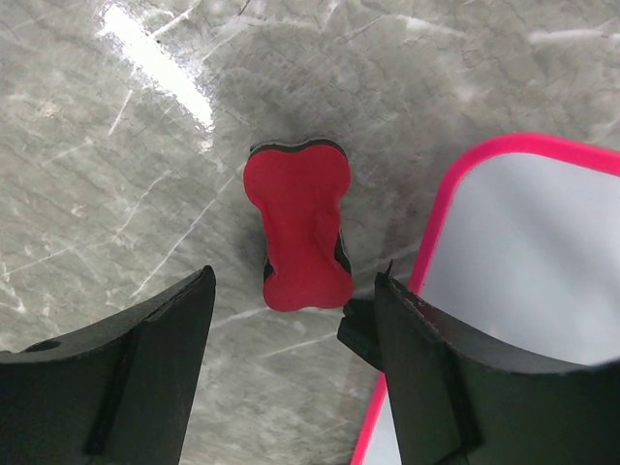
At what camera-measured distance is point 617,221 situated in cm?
10.7

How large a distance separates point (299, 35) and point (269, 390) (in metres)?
0.18

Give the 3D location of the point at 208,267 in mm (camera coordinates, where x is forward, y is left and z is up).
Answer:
(151, 40, -13)

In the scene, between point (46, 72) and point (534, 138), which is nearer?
point (534, 138)

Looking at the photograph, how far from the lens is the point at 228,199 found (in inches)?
6.26

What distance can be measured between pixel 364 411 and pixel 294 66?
195mm

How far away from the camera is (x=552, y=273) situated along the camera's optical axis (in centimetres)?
12.2

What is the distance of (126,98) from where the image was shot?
13.9cm

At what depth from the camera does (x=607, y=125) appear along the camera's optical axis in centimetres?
14.5

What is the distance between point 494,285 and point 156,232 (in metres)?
0.14

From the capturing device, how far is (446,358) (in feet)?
0.25

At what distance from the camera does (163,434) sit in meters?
0.10

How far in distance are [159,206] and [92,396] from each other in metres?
0.10

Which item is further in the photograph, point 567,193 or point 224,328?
point 224,328

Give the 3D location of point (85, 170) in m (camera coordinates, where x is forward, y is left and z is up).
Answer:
(0.152, 0.090, 0.026)

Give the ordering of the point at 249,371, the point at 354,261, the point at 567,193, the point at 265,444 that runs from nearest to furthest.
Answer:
the point at 567,193 → the point at 354,261 → the point at 249,371 → the point at 265,444

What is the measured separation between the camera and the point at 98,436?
0.07 metres

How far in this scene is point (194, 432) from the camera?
0.24 meters

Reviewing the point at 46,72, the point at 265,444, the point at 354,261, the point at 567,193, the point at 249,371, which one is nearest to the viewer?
the point at 567,193

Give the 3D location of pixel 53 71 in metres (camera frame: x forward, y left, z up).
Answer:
(0.134, 0.091, 0.059)

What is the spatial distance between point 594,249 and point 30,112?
0.20 m

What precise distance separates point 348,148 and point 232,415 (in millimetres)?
176

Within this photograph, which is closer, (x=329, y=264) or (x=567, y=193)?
(x=567, y=193)
